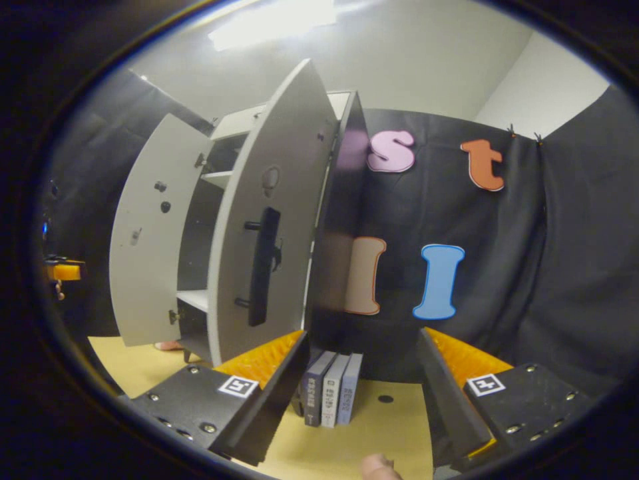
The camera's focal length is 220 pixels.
In camera coordinates, the cabinet at column 333, row 225 has a depth of 49.4 centimetres.
The camera depth at the point at column 196, row 323 is 65.6 centimetres.
Along the camera's viewing axis, the point at column 396, row 276 is 68.7 centimetres out.
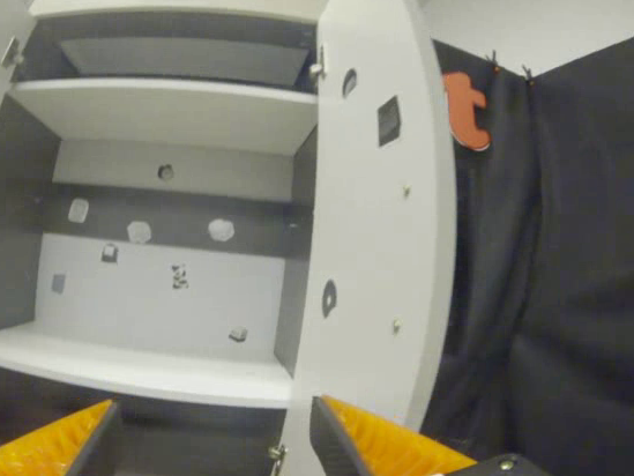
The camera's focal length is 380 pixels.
In camera coordinates, the point at column 174, row 95 has a depth of 47.5 centimetres.
The camera depth at the point at column 237, row 310 is 68.3 centimetres.
Along the camera's viewing axis, the point at column 185, row 69 is 64.4 centimetres out.
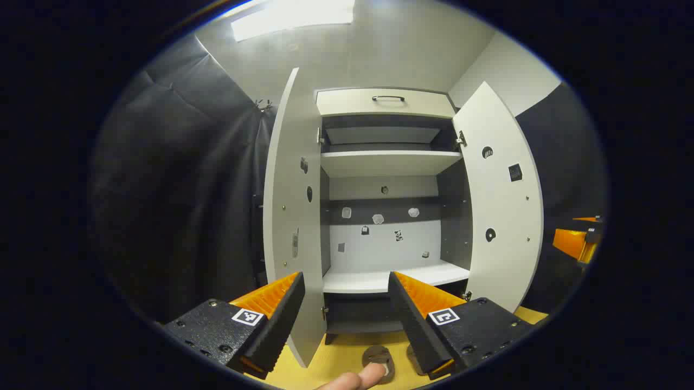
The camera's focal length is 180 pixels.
In camera coordinates, the point at column 269, row 196 has a depth of 21.2 centimetres.
The camera depth at the white shoe cabinet at column 387, row 162 is 55.4 centimetres.
Along the camera's viewing axis, the dark handle at column 387, row 98 is 50.4 centimetres out.
